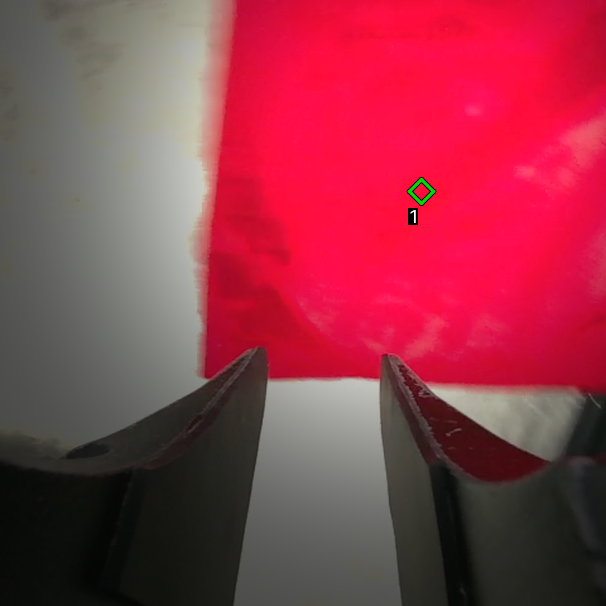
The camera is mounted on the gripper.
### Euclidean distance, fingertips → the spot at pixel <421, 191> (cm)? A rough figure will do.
The fingertips are 12 centimetres from the spot at pixel <421, 191>.

